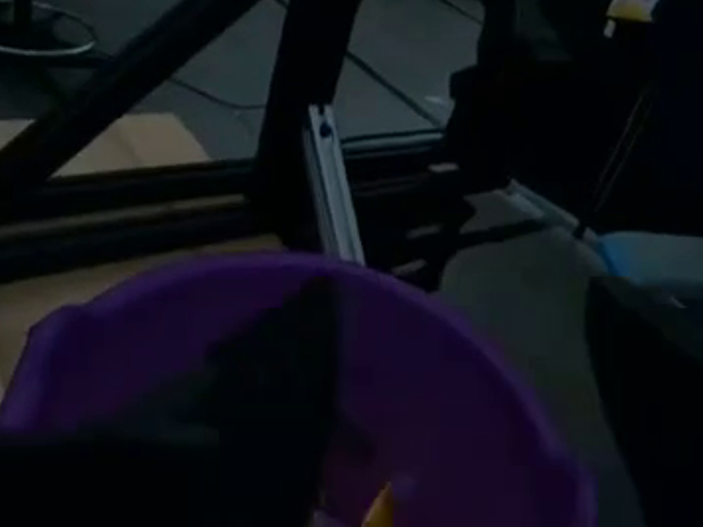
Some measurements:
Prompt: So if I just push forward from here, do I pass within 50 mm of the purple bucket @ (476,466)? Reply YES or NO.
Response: NO.

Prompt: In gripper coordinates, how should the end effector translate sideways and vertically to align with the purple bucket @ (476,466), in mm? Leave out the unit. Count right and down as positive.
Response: (12, 113)

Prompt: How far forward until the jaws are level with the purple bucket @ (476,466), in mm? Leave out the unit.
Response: 84

